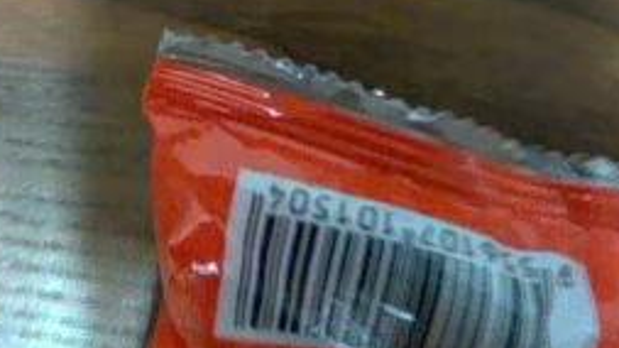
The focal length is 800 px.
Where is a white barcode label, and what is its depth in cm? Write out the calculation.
Pixel: (360, 278)
Endpoints: (225, 250), (595, 344)
Size in pixels = √((595 − 225)² + (344 − 250)²) = 382 px
Physical size ≈ 4.9 cm
Distance from the camera = focal length × physical size / size in pixels = 800 × 4.9 / 382 = 10.3 cm
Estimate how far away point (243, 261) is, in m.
0.095
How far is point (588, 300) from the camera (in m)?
0.102
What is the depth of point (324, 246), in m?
0.095
